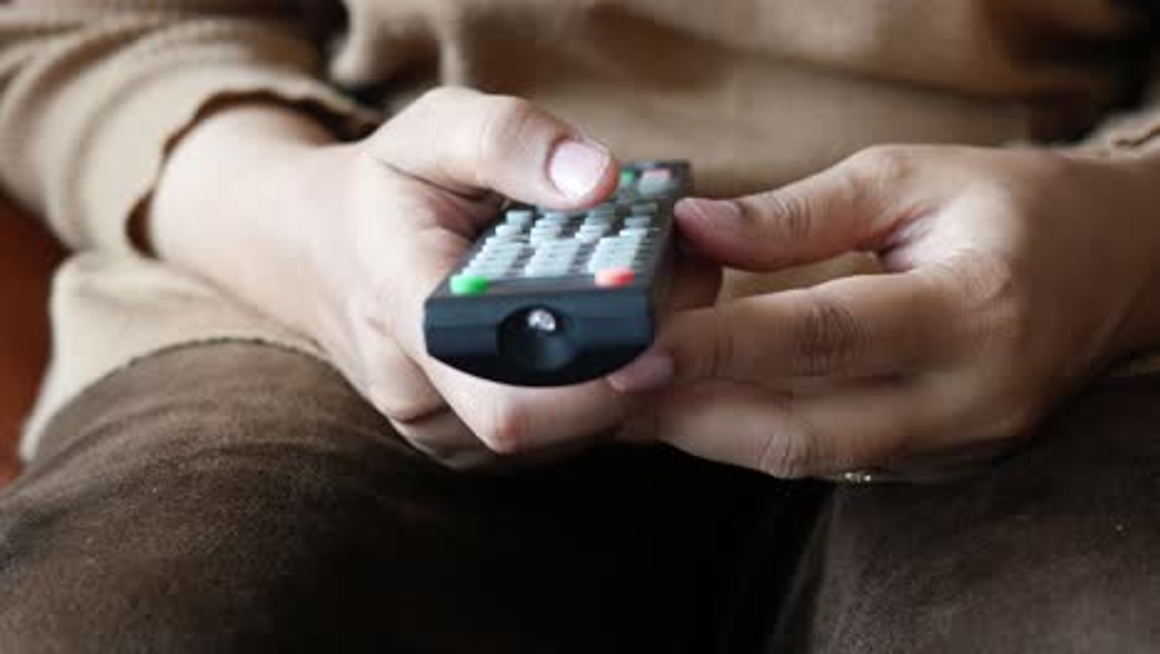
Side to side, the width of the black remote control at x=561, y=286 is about 4.5 cm.
